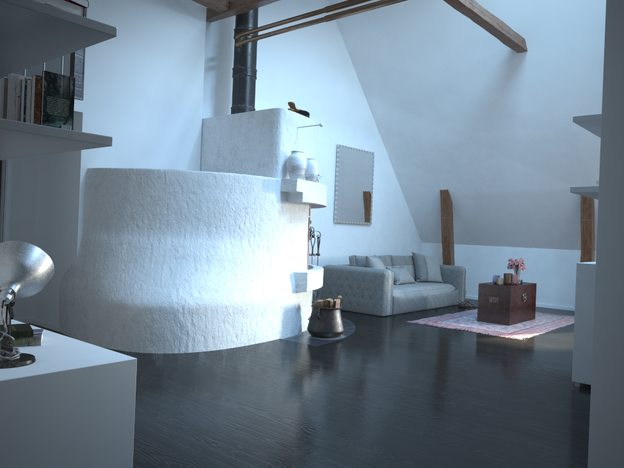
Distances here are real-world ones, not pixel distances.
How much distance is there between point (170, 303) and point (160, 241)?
0.64 m

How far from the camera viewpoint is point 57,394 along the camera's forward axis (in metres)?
2.16

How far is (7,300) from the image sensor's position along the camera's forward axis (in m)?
2.21

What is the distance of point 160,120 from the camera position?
237 inches

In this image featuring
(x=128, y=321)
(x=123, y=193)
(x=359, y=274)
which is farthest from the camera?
(x=359, y=274)

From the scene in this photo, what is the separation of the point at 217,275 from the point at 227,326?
466 millimetres

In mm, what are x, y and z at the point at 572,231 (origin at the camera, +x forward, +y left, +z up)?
(8689, -3991, 39)

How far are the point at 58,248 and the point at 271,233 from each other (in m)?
2.11

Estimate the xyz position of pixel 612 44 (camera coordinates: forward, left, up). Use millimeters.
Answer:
(2264, -1203, 758)

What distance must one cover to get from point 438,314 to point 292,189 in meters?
3.37

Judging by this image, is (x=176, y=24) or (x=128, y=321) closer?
(x=128, y=321)

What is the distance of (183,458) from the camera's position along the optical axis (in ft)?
8.65

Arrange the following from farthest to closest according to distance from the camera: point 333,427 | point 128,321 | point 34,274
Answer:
point 128,321, point 333,427, point 34,274

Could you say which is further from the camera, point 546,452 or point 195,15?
point 195,15

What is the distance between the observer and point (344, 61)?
28.5ft

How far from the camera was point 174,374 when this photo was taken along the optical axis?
4109mm

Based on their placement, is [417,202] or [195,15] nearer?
[195,15]

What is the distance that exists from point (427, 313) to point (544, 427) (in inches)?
184

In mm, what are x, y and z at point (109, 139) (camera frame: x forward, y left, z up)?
(2282, 816, 381)

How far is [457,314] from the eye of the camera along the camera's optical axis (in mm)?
7941

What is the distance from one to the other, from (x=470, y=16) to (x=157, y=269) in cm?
426

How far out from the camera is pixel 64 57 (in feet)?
18.5

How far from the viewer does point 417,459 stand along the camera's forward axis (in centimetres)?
273
